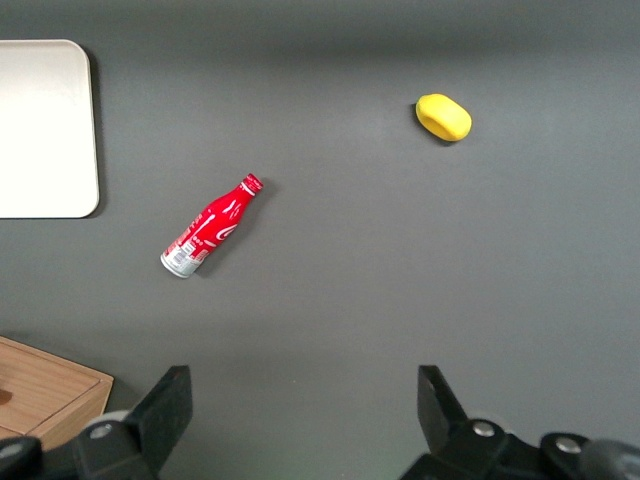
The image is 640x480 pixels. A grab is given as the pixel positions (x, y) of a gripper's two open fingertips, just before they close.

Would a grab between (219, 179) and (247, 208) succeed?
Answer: No

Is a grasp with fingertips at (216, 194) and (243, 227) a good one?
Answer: Yes

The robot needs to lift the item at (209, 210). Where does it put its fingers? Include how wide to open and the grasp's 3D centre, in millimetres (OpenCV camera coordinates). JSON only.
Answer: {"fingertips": [[199, 208], [232, 242]], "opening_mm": 72, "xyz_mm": [-166, -23, 589]}

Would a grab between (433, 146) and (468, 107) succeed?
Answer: Yes

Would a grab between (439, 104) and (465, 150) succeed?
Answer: No

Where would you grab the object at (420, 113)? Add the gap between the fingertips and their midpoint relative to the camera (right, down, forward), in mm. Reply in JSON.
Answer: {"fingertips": [[418, 137], [468, 103]], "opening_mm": 87, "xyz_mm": [177, -178, 572]}

